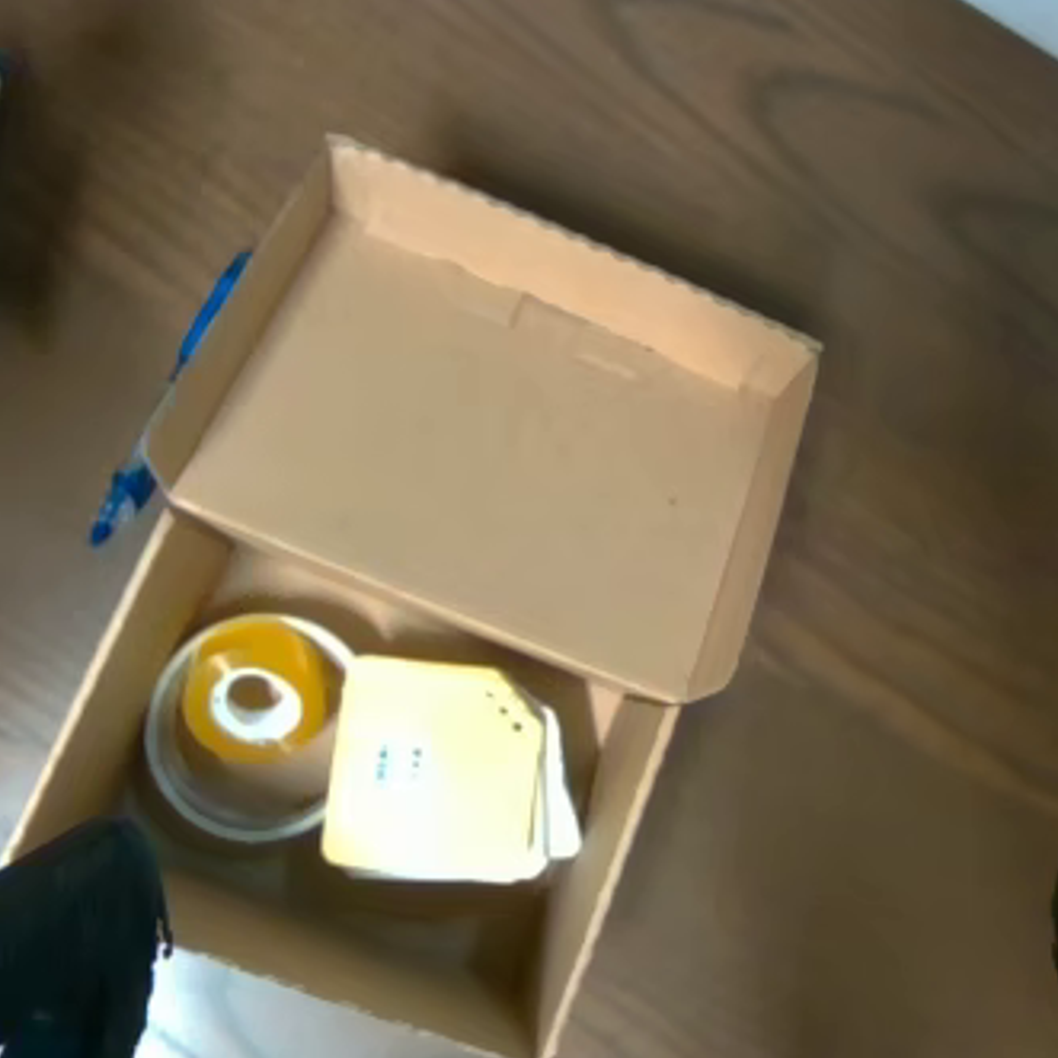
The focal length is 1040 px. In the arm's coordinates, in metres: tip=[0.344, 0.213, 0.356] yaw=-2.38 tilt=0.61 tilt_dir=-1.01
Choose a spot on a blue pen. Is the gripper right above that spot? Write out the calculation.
Blue pen: at (116, 516)
Where the gripper would land: (492, 741)
Offset right in the picture: about -0.159 m
Offset up in the picture: about 0.091 m
Picture right, in the arm's axes = (cos(yaw), sin(yaw)) = (cos(-2.38), sin(-2.38)) = (-0.724, -0.690)
Picture up, in the arm's axes = (-sin(yaw), cos(yaw)) = (0.690, -0.724)
Move = offset right * picture right + offset up * picture up = -0.159 * (-0.724, -0.690) + 0.091 * (0.690, -0.724) = (0.178, 0.044) m
Goal = tip + move = (0.344, 0.213) + (0.178, 0.044) = (0.522, 0.257) m
Length of the move = sqrt(0.178^2 + 0.044^2) = 0.183 m
Lined up (within 0.02 m)? 0.183 >= 0.02, so no
